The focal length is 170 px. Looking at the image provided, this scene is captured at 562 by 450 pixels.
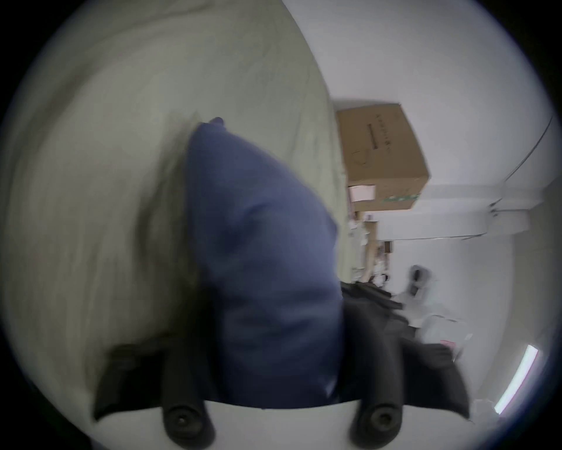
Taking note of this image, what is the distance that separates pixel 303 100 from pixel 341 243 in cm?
38.5

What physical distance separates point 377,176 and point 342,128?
1.370ft

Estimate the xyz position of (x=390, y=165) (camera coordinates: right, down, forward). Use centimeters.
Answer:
(59.1, -32.7, 73.5)

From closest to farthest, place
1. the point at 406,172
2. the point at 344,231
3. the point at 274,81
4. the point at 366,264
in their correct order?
the point at 274,81 < the point at 344,231 < the point at 406,172 < the point at 366,264

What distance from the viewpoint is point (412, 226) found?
2157mm

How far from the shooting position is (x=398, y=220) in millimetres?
2258

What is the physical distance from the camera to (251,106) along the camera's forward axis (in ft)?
0.331

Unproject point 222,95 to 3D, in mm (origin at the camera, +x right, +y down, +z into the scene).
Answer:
(-35, -77, 75)

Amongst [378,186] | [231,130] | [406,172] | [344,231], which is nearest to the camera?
[231,130]

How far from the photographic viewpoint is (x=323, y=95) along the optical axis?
18.18 inches

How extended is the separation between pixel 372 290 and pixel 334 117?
2.747ft

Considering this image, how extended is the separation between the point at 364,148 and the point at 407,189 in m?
0.356

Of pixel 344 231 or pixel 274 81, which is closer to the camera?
pixel 274 81

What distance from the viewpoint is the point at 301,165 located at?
189 millimetres

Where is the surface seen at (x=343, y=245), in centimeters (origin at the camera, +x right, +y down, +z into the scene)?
(20.7, 6.4, 52.3)

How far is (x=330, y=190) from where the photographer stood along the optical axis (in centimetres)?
34.9

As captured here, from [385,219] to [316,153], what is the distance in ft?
8.723

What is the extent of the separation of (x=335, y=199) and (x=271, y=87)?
318mm

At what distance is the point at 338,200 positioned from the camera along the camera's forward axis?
45.2 cm

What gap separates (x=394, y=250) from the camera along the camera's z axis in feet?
7.860

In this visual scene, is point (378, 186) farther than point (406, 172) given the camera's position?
Yes

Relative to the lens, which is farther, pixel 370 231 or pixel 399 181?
pixel 370 231

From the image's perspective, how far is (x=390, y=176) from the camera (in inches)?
28.63
